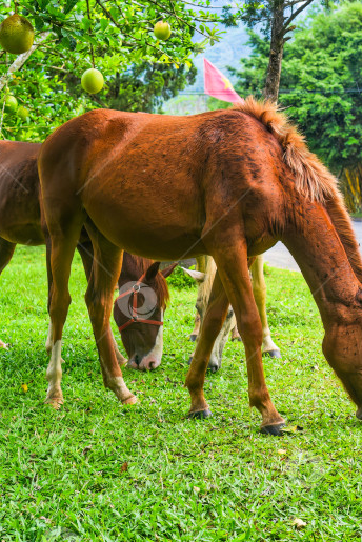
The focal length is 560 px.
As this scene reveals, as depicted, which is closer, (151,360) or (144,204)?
(144,204)

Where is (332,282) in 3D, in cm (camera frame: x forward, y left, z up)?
(325, -88, -7)

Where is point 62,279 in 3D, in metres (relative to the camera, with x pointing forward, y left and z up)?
(4.08, 0.85, -0.06)

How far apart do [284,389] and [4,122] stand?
493cm

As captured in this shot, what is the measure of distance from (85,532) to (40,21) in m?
2.47

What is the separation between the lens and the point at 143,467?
3.02 metres

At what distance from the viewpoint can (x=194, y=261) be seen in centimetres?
1083

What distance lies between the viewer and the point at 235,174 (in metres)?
3.18

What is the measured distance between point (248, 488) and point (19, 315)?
537cm

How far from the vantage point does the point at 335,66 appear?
28693 millimetres

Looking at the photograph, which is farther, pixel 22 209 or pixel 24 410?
pixel 22 209

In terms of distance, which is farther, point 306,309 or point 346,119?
point 346,119

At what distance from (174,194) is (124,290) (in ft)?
5.78

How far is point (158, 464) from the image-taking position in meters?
3.04

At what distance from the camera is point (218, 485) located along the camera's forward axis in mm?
2779

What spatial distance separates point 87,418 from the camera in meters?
3.73

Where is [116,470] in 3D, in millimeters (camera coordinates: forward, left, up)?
(3016, 336, -1038)

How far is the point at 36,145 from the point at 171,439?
336 centimetres

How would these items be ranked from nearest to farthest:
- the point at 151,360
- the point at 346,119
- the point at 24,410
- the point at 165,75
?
the point at 24,410
the point at 151,360
the point at 165,75
the point at 346,119

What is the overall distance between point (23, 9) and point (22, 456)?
2.49 meters

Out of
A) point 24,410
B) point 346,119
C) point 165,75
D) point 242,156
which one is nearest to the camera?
point 242,156

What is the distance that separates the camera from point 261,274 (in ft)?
17.0

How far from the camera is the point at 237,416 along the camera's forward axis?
147 inches
